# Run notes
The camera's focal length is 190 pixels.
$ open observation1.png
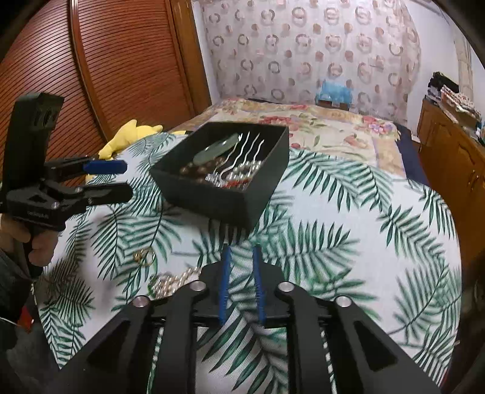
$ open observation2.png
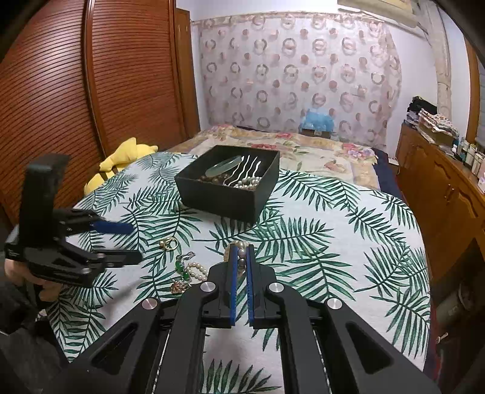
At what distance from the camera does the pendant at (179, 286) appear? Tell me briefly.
Around 18.4 cm.
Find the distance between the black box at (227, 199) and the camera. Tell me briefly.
It's roughly 24.6 cm from the lens.
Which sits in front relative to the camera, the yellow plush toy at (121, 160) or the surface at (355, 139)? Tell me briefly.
Looks like the yellow plush toy at (121, 160).
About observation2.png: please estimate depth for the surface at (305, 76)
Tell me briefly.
Looks like 154.5 cm.
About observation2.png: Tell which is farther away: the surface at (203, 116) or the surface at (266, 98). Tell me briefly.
My answer is the surface at (203, 116).
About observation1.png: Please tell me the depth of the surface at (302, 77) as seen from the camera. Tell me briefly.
It's about 152.7 cm away.
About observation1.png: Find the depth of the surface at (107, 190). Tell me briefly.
It's roughly 12.3 cm from the lens.
